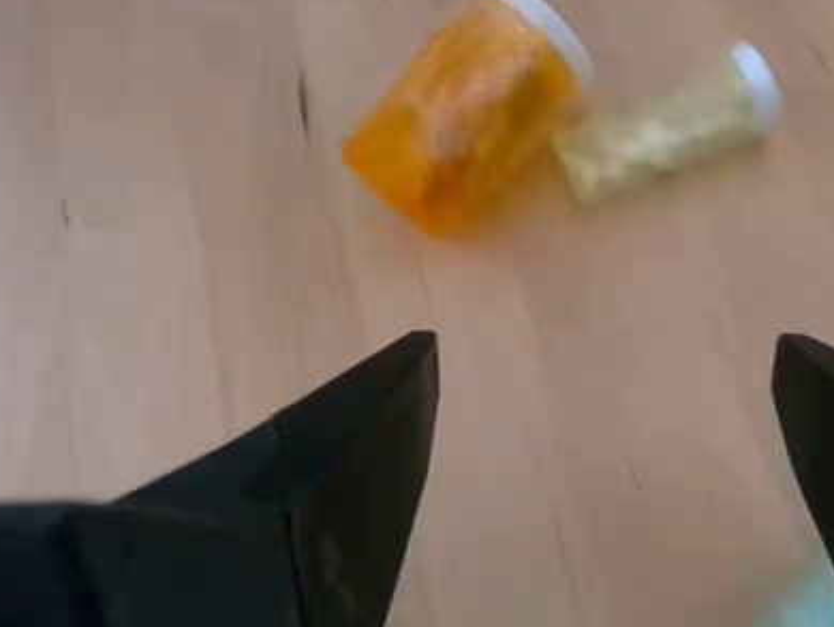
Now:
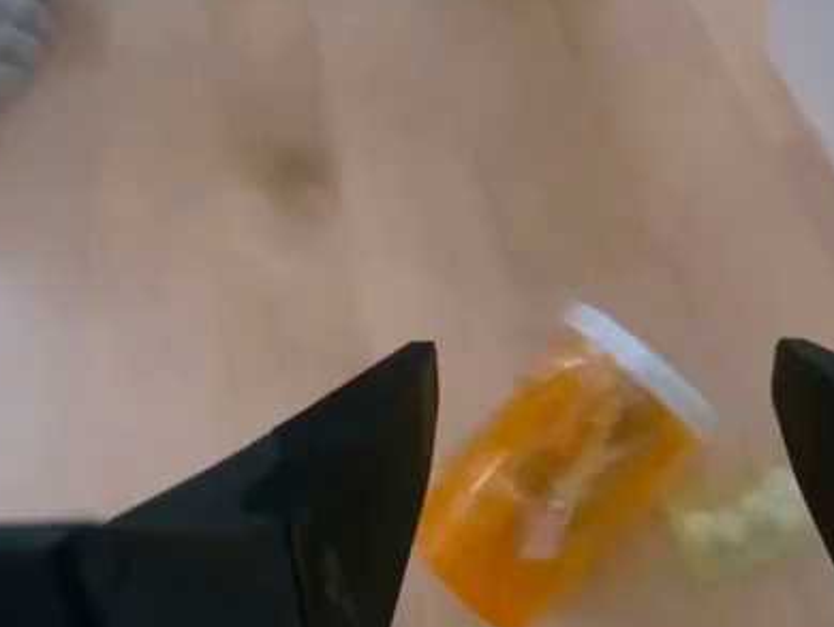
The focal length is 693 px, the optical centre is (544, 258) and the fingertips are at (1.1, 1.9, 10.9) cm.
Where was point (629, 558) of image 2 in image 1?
[529, 196]
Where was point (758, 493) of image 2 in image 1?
[631, 137]
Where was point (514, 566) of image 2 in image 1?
[431, 165]
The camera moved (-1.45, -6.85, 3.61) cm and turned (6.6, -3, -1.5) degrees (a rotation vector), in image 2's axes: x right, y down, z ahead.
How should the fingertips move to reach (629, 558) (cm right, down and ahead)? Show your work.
In image 1: (529, 196)
Lens distortion: small
Corrected for the turn = (529, 196) rotated by (-6.6, 3, 1.5) degrees = (566, 276)
Shift in y = 276 - 558 = -282 px
Pixels from centre = 276 - 258 = 18 px
Depth = (focal length × move down - pixels from centre × move ahead) / shift = (693 × (-6.85) - 18 × 3.61) / (-282) = (-4747.05 - 64.98) / (-282) = -4812.03 / (-282) = 17.1 cm
Right of the camera = (x - centre x) × depth / focal length = (629 - 544) × 17.1 / 693 = 2.1 cm
Down from the camera = (y - centre y) × depth / focal length = (558 - 258) × 17.1 / 693 = 7.4 cm
From the fingertips = (right, down, depth) - fingertips = (2.1, 7.4, 17.1) - (1.1, 1.9, 10.9) = (1.0, 5.5, 6.2) cm
If I closed now, would that point be between the fingertips? no
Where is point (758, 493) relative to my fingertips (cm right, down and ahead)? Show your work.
In image 1: (631, 137)
Lens distortion: small
Corrected for the turn = (631, 137) rotated by (-6.6, 3, 1.5) degrees = (669, 220)
Shift in y = 220 - 493 = -273 px
Pixels from centre = 220 - 258 = -38 px
Depth = (focal length × move down - pixels from centre × move ahead) / shift = (693 × (-6.85) - (-38) × 3.61) / (-273) = (-4747.05 - (-137.18)) / (-273) = -4609.87 / (-273) = 16.9 cm
Right of the camera = (x - centre x) × depth / focal length = (758 - 544) × 16.9 / 693 = 5.2 cm
Down from the camera = (y - centre y) × depth / focal length = (493 - 258) × 16.9 / 693 = 5.7 cm
From the fingertips = (right, down, depth) - fingertips = (5.2, 5.7, 16.9) - (1.1, 1.9, 10.9) = (4.1, 3.8, 6.0) cm
If I closed now, would that point be between the fingertips? no
